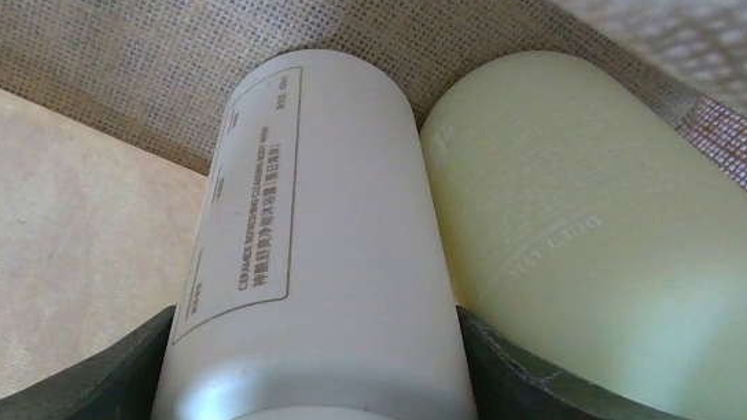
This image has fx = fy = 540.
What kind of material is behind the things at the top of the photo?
Coarse grey-beige woven fabric
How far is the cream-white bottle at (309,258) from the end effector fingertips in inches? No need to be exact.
2 inches
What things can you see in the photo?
Two bottles, woven fabric, a tan surface and dark gripper parts
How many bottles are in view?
There are two bottles.
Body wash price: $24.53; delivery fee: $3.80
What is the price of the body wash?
The body wash costs $24.53.
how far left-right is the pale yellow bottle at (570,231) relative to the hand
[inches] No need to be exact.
2 inches to the right
